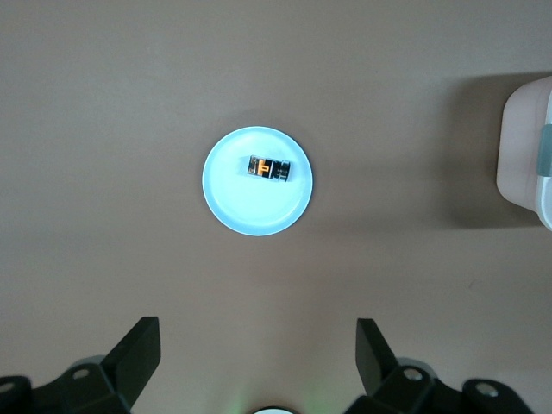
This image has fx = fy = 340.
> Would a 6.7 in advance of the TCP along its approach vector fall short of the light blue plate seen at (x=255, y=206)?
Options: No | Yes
Yes
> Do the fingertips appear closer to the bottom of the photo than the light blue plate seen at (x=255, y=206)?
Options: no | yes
yes
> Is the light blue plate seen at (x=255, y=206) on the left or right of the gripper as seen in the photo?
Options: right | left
left
